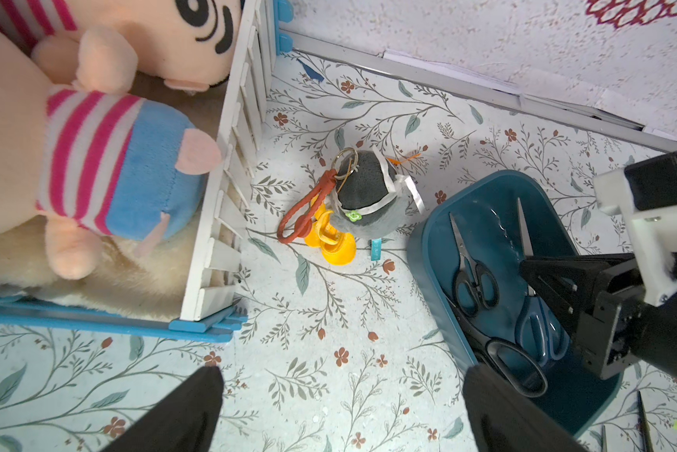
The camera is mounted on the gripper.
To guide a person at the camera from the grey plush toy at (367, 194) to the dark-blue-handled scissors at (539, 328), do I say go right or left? right
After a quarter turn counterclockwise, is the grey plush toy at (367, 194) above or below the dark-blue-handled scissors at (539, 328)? below
